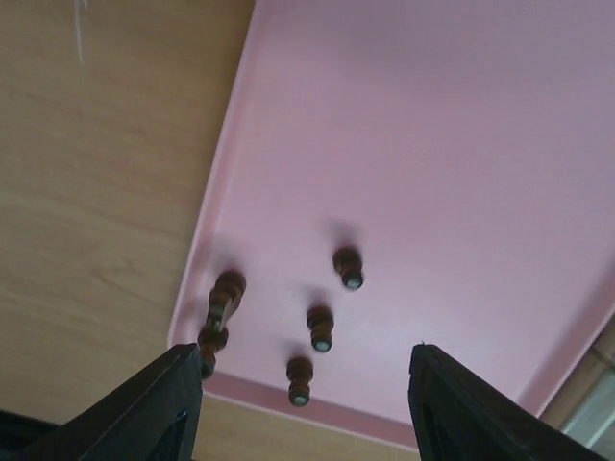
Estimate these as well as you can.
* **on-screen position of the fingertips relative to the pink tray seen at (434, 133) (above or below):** below
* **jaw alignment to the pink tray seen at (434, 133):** 6.1 centimeters right, then 3.9 centimeters up
